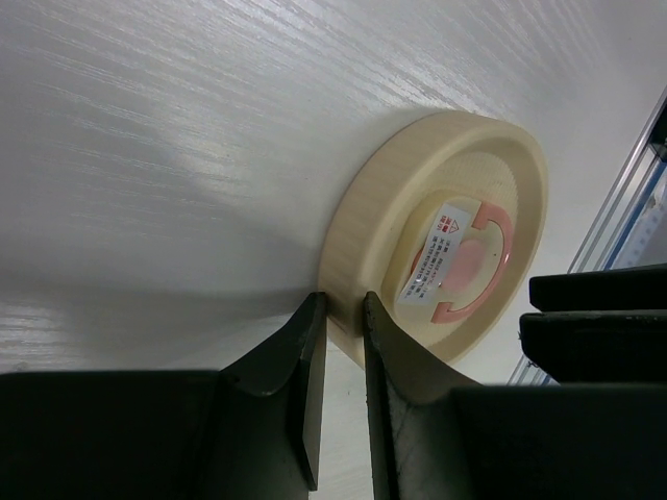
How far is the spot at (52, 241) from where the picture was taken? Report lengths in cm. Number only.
8.8
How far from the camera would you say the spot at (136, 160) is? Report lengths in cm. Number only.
9.2
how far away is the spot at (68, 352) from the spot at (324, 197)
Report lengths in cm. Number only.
8.1
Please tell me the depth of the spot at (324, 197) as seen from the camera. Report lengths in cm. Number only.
12.8
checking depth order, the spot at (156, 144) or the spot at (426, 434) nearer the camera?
spot at (426, 434)
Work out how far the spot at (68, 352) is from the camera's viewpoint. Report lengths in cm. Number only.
10.0
